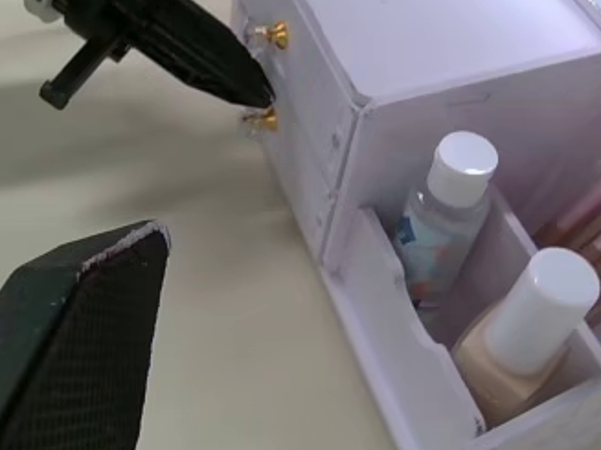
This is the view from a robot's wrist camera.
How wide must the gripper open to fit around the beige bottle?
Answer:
It's about 0.027 meters across.
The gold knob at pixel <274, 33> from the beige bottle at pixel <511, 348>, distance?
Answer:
I'd say 0.169 meters.
